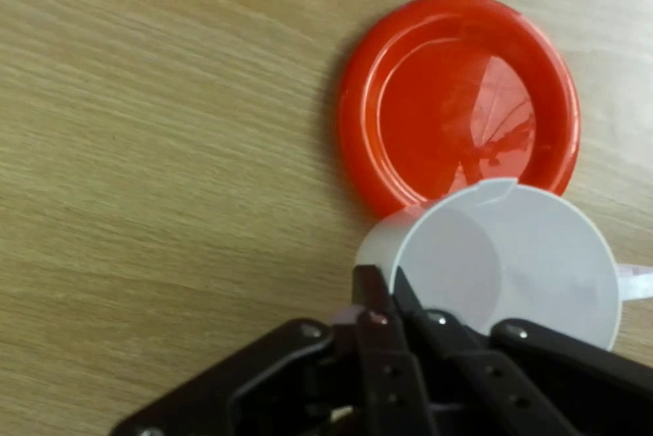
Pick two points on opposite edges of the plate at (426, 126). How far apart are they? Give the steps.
True span ≈ 13.2 cm
Edge pixels: (336, 117), (574, 86)
Span in the image = √((574 − 336)² + (117 − 86)²) = 240 px
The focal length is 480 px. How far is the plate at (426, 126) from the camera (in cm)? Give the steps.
Depth = focal length × true span / span in the image = 480 × 13.2 / 240 = 26.4 cm
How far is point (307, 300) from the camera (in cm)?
24.6
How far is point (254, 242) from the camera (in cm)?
24.3
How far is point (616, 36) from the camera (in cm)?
27.8
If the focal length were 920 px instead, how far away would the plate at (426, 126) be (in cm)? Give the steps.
Depth = focal length × true span / span in the image = 920 × 13.2 / 240 = 50.6 cm
